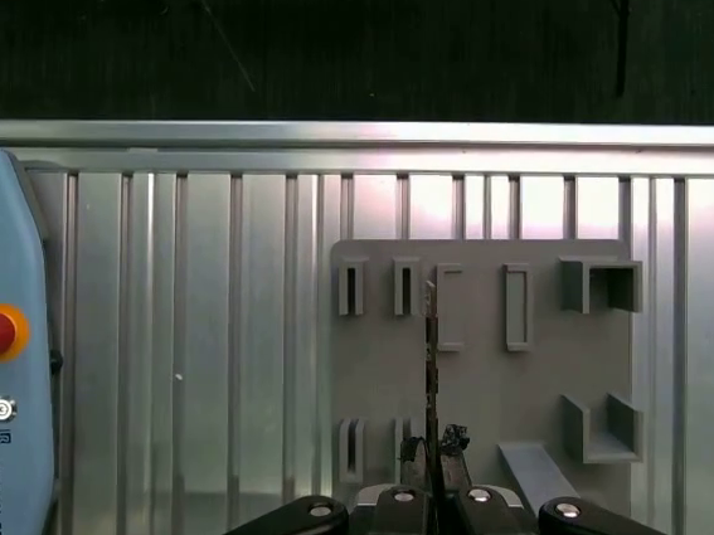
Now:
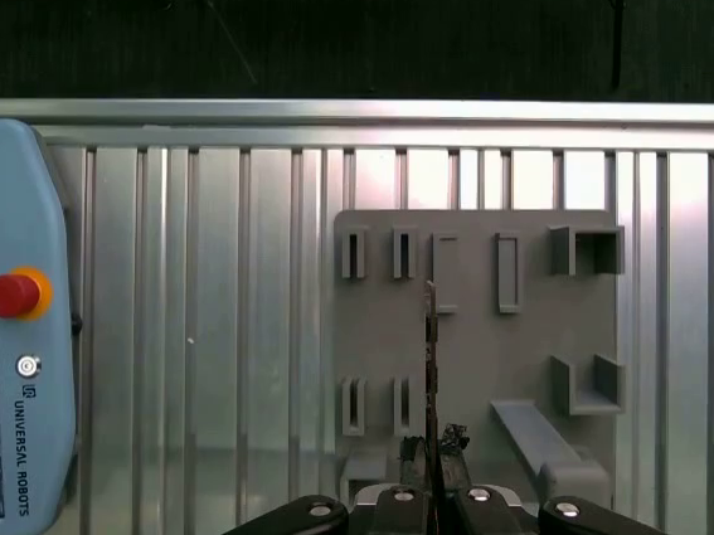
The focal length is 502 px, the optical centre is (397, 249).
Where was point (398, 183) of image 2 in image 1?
[399, 210]
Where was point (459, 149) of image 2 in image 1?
[463, 174]
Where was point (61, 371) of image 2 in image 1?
[38, 414]
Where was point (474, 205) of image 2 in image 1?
[480, 235]
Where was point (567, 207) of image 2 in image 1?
[578, 236]
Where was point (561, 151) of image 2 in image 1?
[572, 176]
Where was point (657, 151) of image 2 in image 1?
[675, 177]
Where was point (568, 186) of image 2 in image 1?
[580, 215]
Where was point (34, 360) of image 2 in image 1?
[9, 403]
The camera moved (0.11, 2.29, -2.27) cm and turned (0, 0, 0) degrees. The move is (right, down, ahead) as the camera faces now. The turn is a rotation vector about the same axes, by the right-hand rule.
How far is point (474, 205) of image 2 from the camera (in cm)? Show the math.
Match in image 1: (480, 235)
Lens distortion: small
With the camera's turn undone = (480, 235) rotated by (0, 0, 0) degrees = (480, 235)
Parallax in y = 235 - 205 = 30 px
Pixels from centre = 235 - 249 = -14 px
Depth = (focal length × move down - pixels from centre × move ahead) / parallax = (502 × 2.29 - (-14) × (-2.27)) / 30 = (1149.58 - 31.78) / 30 = 1117.8 / 30 = 37.3 cm
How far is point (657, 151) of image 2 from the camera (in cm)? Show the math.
Match in image 1: (675, 177)
Lens distortion: small
With the camera's turn undone = (675, 177) rotated by (0, 0, 0) degrees = (675, 177)
Parallax in y = 177 - 151 = 26 px
Pixels from centre = 177 - 249 = -72 px
Depth = (focal length × move down - pixels from centre × move ahead) / parallax = (502 × 2.29 - (-72) × (-2.27)) / 26 = (1149.58 - 163.44) / 26 = 986.14 / 26 = 37.9 cm
